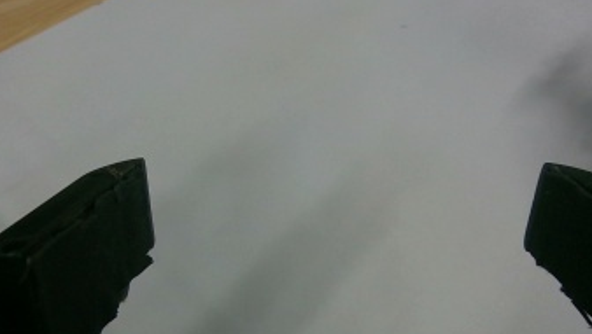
Measured from the camera, the farther of point (188, 201) and point (139, 308) is point (188, 201).
Measured from the camera, the farther of point (510, 88) and point (137, 312) is point (510, 88).
Measured from the camera, the farther of point (275, 91) and point (475, 326) is point (275, 91).
The range from the camera to point (479, 172) is 28.2 cm.
The straight-line distance between point (137, 312) and point (275, 91) is 17.7 cm.
